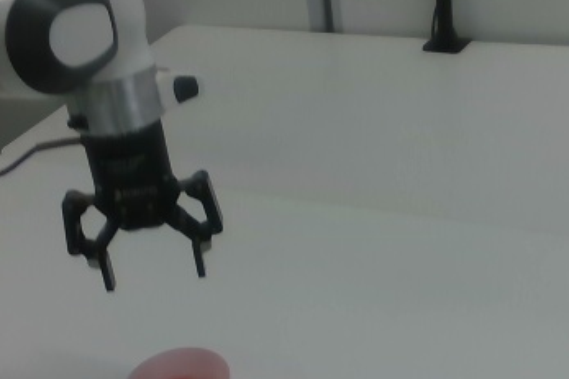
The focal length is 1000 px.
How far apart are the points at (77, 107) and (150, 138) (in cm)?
7.0
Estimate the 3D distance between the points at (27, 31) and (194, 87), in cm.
21.0
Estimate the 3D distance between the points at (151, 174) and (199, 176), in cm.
5.0
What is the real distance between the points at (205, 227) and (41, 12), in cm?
27.7
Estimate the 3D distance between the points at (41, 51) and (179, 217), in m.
0.235
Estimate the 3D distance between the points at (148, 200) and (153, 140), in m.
0.061
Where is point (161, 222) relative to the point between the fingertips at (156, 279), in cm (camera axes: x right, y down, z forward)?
1.0, -5.6, -3.6
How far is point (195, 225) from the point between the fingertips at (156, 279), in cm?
7.0
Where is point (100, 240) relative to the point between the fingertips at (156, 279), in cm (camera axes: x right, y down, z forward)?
-4.9, -3.9, -3.3
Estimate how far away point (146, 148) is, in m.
0.912
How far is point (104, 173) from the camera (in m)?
0.915
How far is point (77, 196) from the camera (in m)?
0.956
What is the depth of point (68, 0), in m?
0.787
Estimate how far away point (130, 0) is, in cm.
86.2
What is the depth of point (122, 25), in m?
0.860
